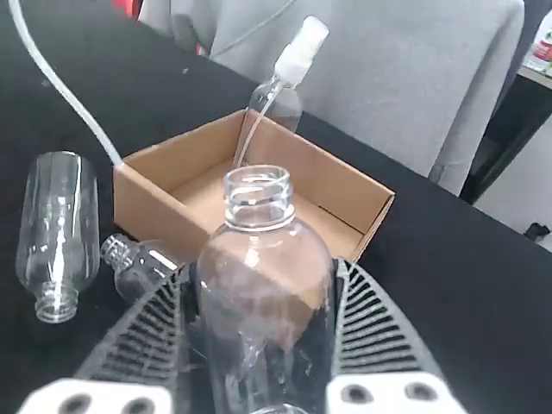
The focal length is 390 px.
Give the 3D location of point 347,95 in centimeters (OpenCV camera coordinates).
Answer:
(10.0, -14.1, 51.7)

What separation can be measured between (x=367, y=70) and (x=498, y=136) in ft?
3.19

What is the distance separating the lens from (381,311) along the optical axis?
9.9 cm

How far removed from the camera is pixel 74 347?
0.21 meters

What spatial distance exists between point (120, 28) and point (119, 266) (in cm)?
41.1

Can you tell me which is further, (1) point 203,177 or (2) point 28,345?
(1) point 203,177

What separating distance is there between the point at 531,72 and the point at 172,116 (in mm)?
1029

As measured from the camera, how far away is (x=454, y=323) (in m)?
0.29

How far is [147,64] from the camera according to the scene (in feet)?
1.53

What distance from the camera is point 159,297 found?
0.11 metres

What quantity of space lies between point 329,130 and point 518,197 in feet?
3.40

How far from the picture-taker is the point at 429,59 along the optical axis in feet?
1.51

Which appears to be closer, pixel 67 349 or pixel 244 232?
pixel 244 232

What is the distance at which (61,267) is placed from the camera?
0.690 ft

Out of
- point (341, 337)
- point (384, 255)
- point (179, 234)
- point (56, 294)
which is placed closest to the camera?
point (341, 337)

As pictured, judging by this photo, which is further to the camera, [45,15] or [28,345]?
[45,15]

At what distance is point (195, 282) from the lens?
0.12 m

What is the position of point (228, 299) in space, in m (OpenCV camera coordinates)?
(-0.012, 0.028, 0.110)

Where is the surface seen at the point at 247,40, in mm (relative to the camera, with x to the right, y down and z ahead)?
(-36, -233, 562)

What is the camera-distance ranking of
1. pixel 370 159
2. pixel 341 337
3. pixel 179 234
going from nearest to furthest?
pixel 341 337 < pixel 179 234 < pixel 370 159

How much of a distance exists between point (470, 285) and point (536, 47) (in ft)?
3.24

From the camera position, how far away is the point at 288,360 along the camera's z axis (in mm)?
115

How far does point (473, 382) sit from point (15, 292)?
291 millimetres
